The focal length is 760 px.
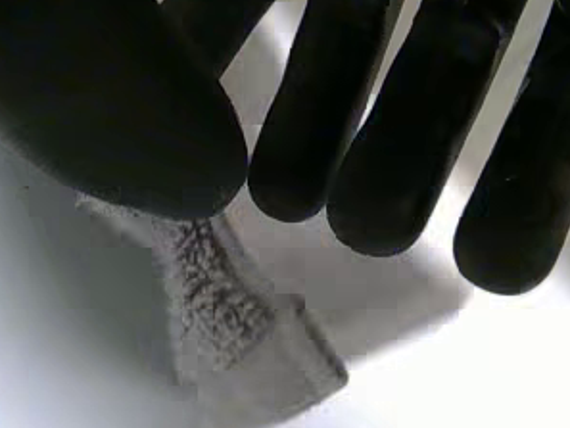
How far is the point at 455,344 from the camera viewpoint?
0.478 m

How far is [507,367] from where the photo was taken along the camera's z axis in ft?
1.621

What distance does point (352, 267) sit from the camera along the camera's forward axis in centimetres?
47.5

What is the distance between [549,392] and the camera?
498mm

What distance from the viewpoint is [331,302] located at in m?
0.440

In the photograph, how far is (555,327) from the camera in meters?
0.576

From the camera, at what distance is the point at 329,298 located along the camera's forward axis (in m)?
0.442

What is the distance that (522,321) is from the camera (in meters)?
0.555
